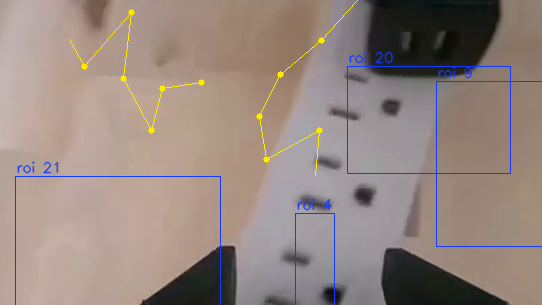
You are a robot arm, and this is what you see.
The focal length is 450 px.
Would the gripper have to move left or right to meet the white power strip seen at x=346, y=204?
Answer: It's right for the white power strip seen at x=346, y=204.
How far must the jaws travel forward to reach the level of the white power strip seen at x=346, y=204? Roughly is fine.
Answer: Roughly 4 centimeters ahead of the tips.
